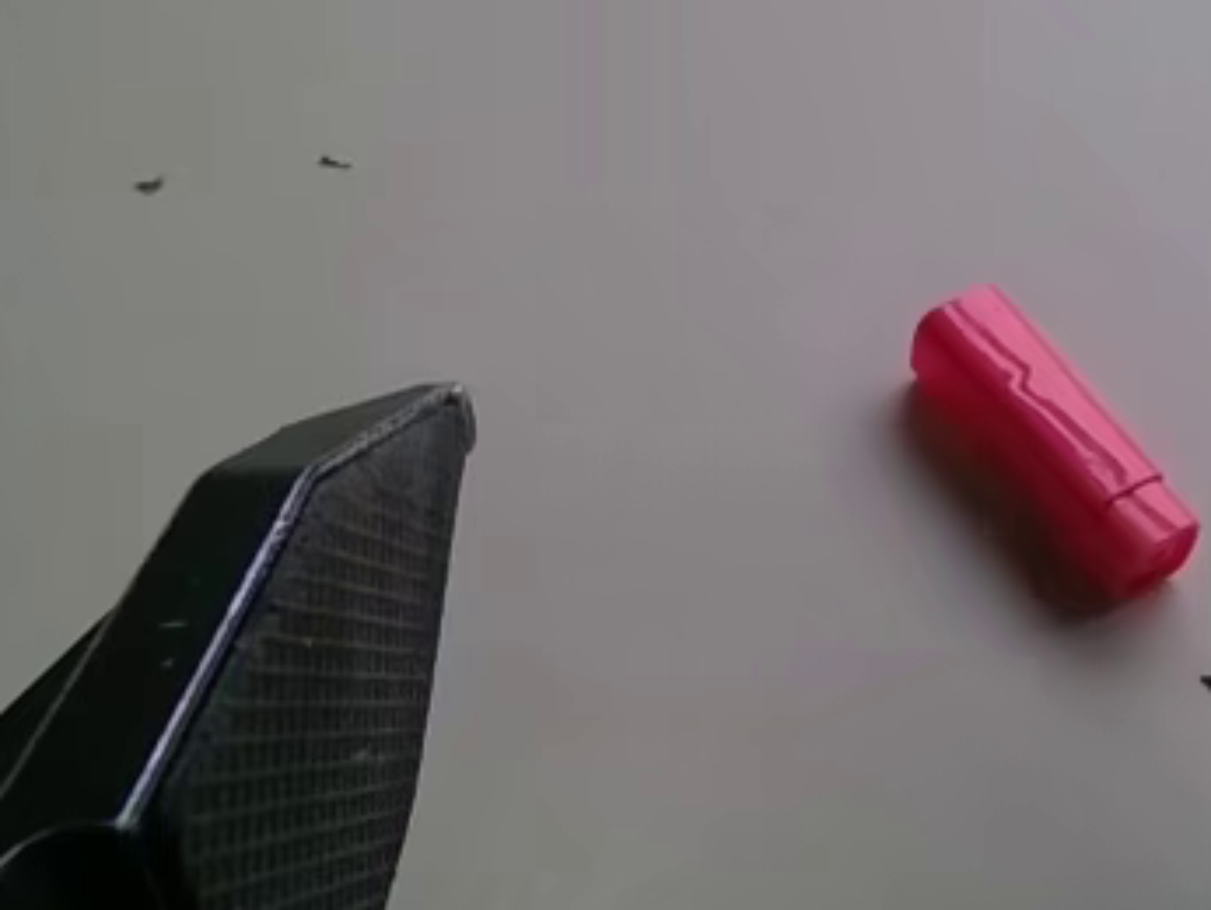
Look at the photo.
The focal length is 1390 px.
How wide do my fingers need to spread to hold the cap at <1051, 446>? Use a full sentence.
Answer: In reality, the cap at <1051, 446> is 1.1 cm wide.
